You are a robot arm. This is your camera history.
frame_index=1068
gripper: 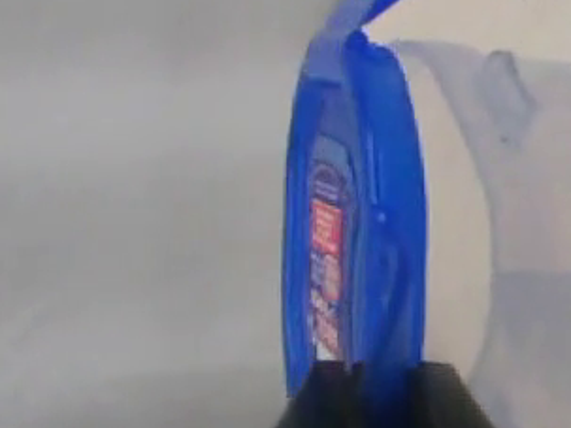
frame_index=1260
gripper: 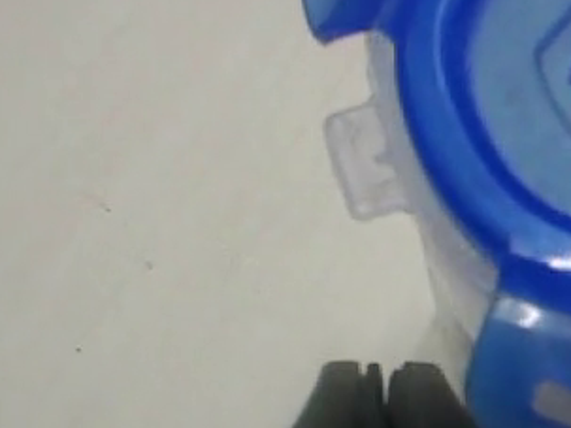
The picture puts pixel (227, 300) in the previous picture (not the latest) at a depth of 23.6 in.
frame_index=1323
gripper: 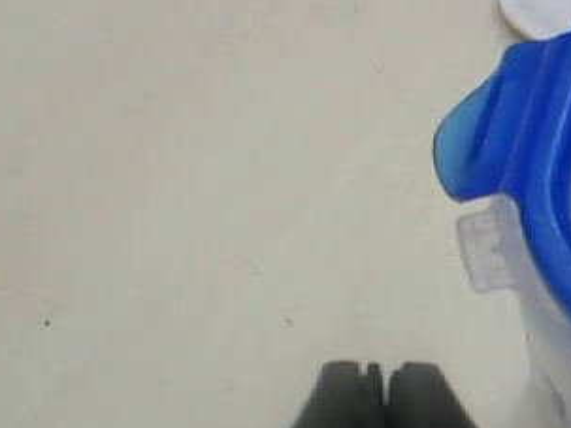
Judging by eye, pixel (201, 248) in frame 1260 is 11.5 in from the camera.
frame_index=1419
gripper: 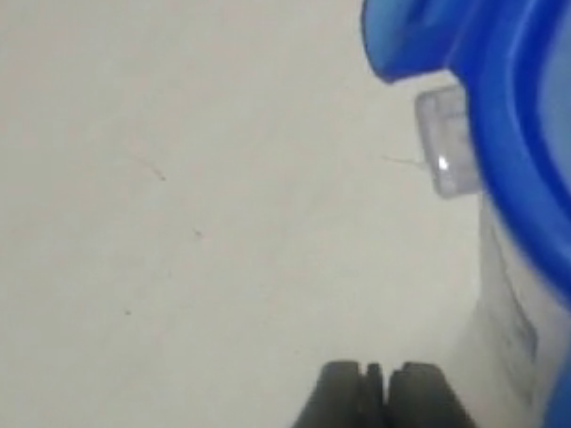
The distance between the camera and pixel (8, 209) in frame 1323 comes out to 15.9 in.
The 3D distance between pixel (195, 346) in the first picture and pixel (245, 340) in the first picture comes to 1.3 in.
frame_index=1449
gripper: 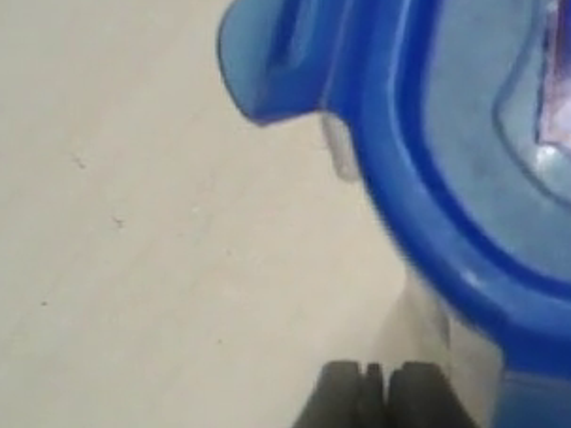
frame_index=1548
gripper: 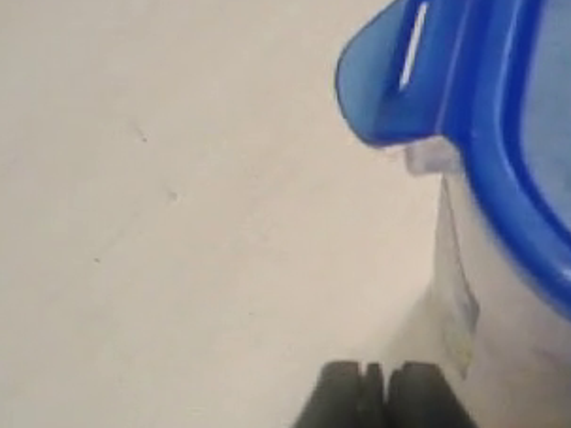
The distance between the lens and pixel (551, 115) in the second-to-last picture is 4.2 in.
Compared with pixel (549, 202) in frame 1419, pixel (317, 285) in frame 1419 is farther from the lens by 7.2 in.
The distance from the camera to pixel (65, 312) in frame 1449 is 11.4 in.
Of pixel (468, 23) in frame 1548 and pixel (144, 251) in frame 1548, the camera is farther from pixel (144, 251) in frame 1548.
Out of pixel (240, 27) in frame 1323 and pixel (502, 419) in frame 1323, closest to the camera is pixel (502, 419) in frame 1323.
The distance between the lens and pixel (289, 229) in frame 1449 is 11.4 in.
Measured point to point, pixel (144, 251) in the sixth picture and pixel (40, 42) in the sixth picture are 3.5 in apart.
